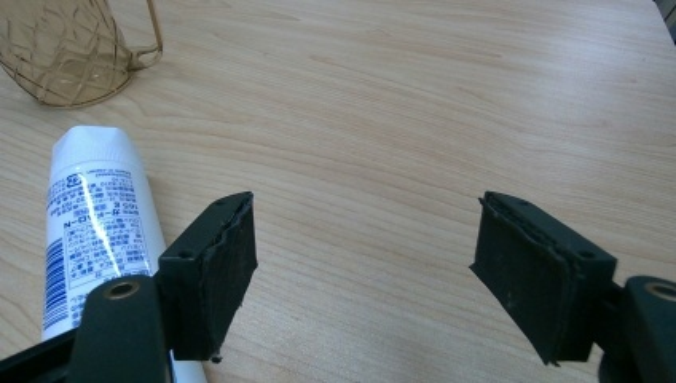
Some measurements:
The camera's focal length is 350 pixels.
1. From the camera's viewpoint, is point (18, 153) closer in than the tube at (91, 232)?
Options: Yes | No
No
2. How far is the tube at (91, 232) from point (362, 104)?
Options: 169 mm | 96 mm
169 mm
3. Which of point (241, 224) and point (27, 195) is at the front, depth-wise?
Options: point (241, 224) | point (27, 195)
point (241, 224)
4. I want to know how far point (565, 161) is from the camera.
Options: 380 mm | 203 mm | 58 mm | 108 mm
203 mm
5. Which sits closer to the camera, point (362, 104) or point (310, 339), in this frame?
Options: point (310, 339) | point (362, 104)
point (310, 339)
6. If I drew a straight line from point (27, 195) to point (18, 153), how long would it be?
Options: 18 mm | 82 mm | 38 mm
38 mm
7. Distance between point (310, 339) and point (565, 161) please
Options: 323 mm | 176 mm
176 mm
